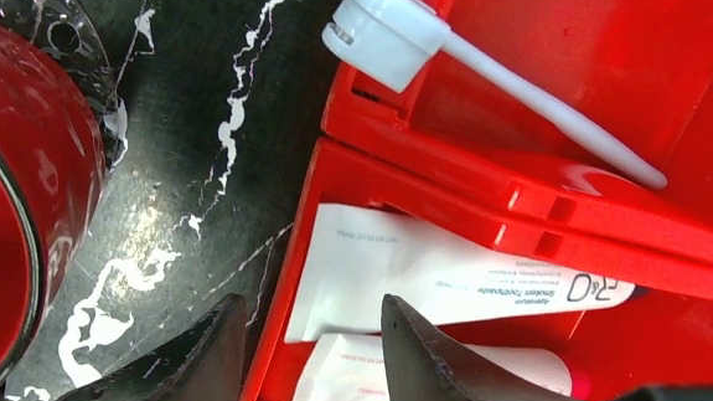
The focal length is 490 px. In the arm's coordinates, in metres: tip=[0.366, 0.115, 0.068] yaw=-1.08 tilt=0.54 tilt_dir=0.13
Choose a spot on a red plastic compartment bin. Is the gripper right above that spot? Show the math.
Red plastic compartment bin: pixel (606, 24)
Where the gripper would land: (311, 300)
Gap right in the image ≈ 0.132 m
Gap up in the image ≈ 0.085 m
Image right, in the arm's axes = (cos(yaw), sin(yaw)) = (cos(-1.08), sin(-1.08)) = (0.471, -0.882)
Image up, in the arm's axes = (-sin(yaw), cos(yaw)) = (0.882, 0.471)
Move = gap right · image right + gap up · image up = 0.132 · (0.471, -0.882) + 0.085 · (0.882, 0.471) = (0.137, -0.076) m
Target = tip + move = (0.366, 0.115) + (0.137, -0.076) = (0.503, 0.039) m
Distance to move = √(0.137² + (-0.076)²) = 0.157 m
Lined up (within 0.02 m)? 0.157 ≥ 0.02, so no
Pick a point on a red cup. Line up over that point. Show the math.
Red cup: pixel (11, 163)
Where the gripper would land: (311, 300)
Gap right in the image ≈ -0.062 m
Gap up in the image ≈ 0.054 m
Image right, in the arm's axes = (cos(yaw), sin(yaw)) = (cos(-1.08), sin(-1.08)) = (0.471, -0.882)
Image up, in the arm's axes = (-sin(yaw), cos(yaw)) = (0.882, 0.471)
Move = gap right · image right + gap up · image up = -0.062 · (0.471, -0.882) + 0.054 · (0.882, 0.471) = (0.018, 0.080) m
Target = tip + move = (0.366, 0.115) + (0.018, 0.080) = (0.384, 0.195) m
Distance to move = √(0.018² + 0.080²) = 0.082 m
Lined up before the move (within 0.02 m)? 0.082 ≥ 0.02, so no
